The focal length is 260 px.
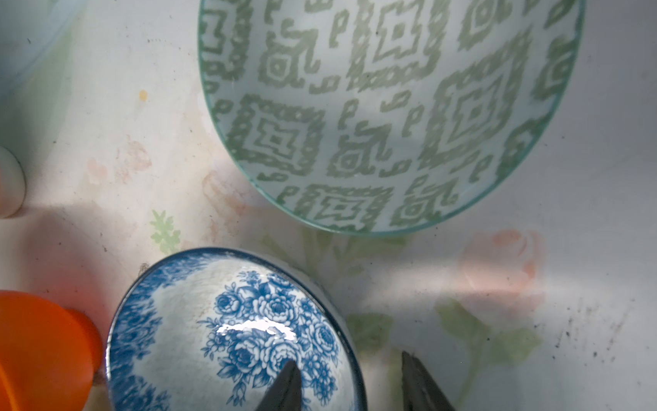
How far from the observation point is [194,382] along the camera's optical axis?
0.144m

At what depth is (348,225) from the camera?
9.1 cm

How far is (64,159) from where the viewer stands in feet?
0.642

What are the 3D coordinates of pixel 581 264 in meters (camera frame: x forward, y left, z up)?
(0.119, -0.125, -0.027)

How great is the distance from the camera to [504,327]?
0.423 feet

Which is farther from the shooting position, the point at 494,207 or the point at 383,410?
the point at 383,410

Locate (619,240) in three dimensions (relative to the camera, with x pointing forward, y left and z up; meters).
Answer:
(0.114, -0.140, -0.016)

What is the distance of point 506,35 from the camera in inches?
3.69

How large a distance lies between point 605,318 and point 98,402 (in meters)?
0.339

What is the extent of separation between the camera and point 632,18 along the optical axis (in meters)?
0.110

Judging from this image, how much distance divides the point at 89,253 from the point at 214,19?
18.7 centimetres

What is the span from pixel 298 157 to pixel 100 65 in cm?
15.9

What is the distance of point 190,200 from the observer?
0.172 metres

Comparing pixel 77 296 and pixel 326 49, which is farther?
pixel 77 296

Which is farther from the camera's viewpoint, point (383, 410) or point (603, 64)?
point (383, 410)

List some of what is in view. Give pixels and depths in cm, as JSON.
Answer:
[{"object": "grey-green bowl", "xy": [392, 102], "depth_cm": 12.9}, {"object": "blue-white floral bowl", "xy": [232, 342], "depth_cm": 15.4}]

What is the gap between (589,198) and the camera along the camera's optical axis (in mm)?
117
